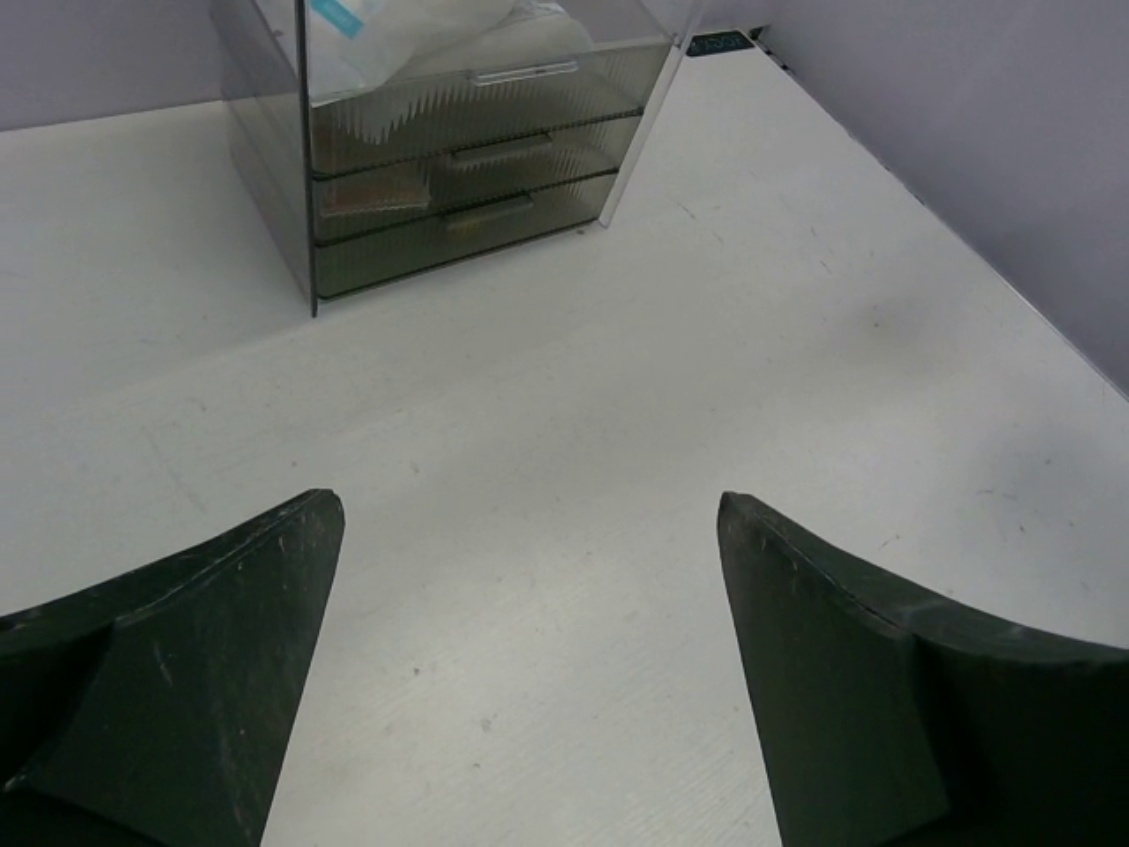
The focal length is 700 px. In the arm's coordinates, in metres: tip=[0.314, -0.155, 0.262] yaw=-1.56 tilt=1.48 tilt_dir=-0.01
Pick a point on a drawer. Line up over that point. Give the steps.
Drawer: pixel (390, 254)
Where the gripper would land: (419, 729)
Gap right in the picture ≈ -0.054 m
Gap up in the picture ≈ 0.280 m
Picture right, in the arm's axes = (cos(yaw), sin(yaw)) = (cos(-1.56), sin(-1.56)) = (0.011, -1.000)
Picture up, in the arm's axes = (-sin(yaw), cos(yaw)) = (1.000, 0.011)
Move = gap right × picture right + gap up × picture up = -0.054 × (0.011, -1.000) + 0.280 × (1.000, 0.011) = (0.279, 0.057) m
Target = tip + move = (0.314, -0.155) + (0.279, 0.057) = (0.593, -0.098) m
Length of the move = √(0.279² + 0.057²) = 0.285 m
Lined up before moving (within 0.02 m)? 0.285 ≥ 0.02, so no
